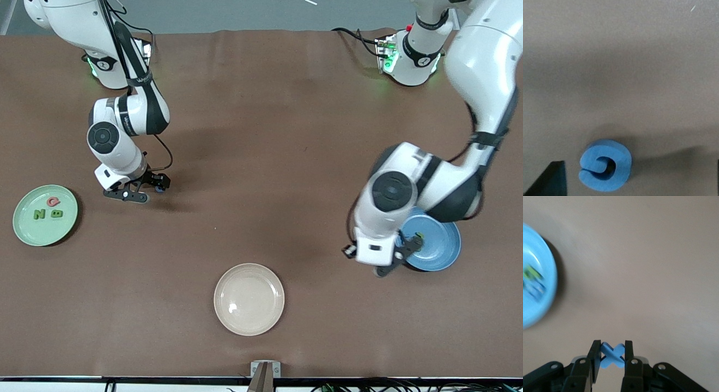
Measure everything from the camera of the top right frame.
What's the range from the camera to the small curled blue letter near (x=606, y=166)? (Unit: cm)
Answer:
The small curled blue letter near (x=606, y=166) sits about 16.6 centimeters away.
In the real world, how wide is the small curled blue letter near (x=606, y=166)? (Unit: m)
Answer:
It's about 0.031 meters across.
